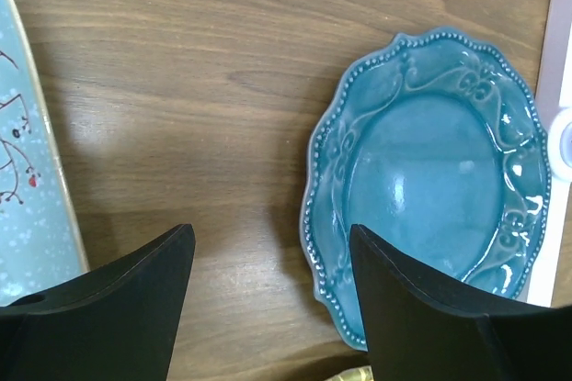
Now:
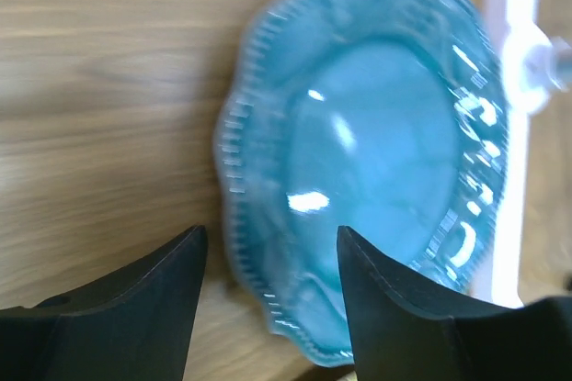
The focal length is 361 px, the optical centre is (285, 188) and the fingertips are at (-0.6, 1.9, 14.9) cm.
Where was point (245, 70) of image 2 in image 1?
[337, 96]
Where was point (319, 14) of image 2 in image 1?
[397, 67]
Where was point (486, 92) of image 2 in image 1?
[530, 156]
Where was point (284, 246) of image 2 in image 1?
[339, 234]
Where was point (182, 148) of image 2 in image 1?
[280, 143]
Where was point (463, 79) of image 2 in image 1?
[511, 141]
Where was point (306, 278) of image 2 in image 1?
[350, 266]
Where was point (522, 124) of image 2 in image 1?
[564, 191]
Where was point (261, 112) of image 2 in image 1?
[340, 129]
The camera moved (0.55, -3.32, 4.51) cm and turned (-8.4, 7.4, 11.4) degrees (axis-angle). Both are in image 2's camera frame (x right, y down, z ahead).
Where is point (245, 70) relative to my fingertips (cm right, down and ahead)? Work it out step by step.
Match in image 1: (337, 96)
Lens distortion: small
Without the rotation = (337, 96) rotated by (8.4, -7.4, -11.4) degrees = (266, 34)
Disparity in y = 34 - 70 = -36 px
Pixels from centre = 34 - 188 = -154 px
Depth = (focal length × move down - pixels from centre × move ahead) / disparity = (361 × (-3.32) - (-154) × 4.51) / (-36) = (-1198.52 - (-694.54)) / (-36) = -503.98 / (-36) = 14.0 cm
Right of the camera = (x - centre x) × depth / focal length = (245 - 285) × 14.0 / 361 = -1.6 cm
Down from the camera = (y - centre y) × depth / focal length = (70 - 188) × 14.0 / 361 = -4.6 cm
Offset = (right, down, depth) - fingertips = (-1.6, -4.6, 14.0) - (-0.6, 1.9, 14.9) = (-1.0, -6.5, -0.9) cm
Between the fingers? no
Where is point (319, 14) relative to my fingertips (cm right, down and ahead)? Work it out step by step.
Match in image 1: (397, 67)
Lens distortion: small
Without the rotation = (397, 67) rotated by (8.4, -7.4, -11.4) degrees = (321, -7)
Disparity in y = -7 - 14 = -21 px
Pixels from centre = -7 - 188 = -195 px
Depth = (focal length × move down - pixels from centre × move ahead) / disparity = (361 × (-3.32) - (-195) × 4.51) / (-21) = (-1198.52 - (-879.45)) / (-21) = -319.07 / (-21) = 15.2 cm
Right of the camera = (x - centre x) × depth / focal length = (319 - 285) × 15.2 / 361 = 1.4 cm
Down from the camera = (y - centre y) × depth / focal length = (14 - 188) × 15.2 / 361 = -7.3 cm
Offset = (right, down, depth) - fingertips = (1.4, -7.3, 15.2) - (-0.6, 1.9, 14.9) = (2.0, -9.2, 0.3) cm
Between the fingers? no
